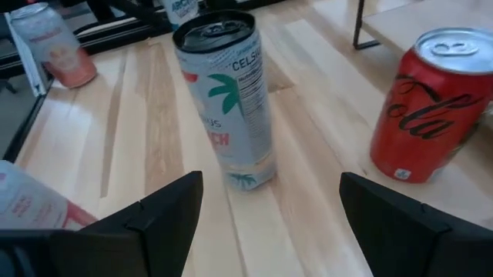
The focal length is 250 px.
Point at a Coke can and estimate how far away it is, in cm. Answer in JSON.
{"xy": [431, 108], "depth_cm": 16.6}
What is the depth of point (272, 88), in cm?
35.9
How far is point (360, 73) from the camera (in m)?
0.349
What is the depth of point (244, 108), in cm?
17.3
